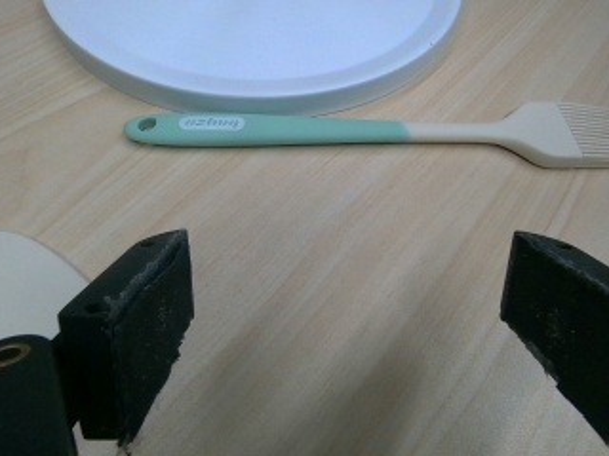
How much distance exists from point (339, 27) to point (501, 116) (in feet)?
0.271

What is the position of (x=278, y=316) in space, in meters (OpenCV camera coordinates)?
(-0.008, 0.028, 0.130)

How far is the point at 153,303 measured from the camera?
3.01 inches

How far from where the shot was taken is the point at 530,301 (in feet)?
0.263

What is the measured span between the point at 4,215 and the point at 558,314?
16.6cm

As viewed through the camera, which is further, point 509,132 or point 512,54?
point 512,54

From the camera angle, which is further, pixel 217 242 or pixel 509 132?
pixel 509 132

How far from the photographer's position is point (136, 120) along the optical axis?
15.8 centimetres

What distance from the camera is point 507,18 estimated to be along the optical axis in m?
0.215

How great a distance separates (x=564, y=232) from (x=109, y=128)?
0.585ft

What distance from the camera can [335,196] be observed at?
0.503ft

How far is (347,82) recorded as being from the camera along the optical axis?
16.8 centimetres

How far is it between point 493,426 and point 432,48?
15.5cm

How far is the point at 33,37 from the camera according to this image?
18.8cm

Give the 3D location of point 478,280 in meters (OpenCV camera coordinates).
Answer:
(0.059, 0.018, 0.139)

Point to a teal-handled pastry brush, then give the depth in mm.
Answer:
(366, 130), 162 mm

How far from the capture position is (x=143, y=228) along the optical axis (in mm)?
143

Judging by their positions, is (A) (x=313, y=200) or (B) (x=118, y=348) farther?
(A) (x=313, y=200)
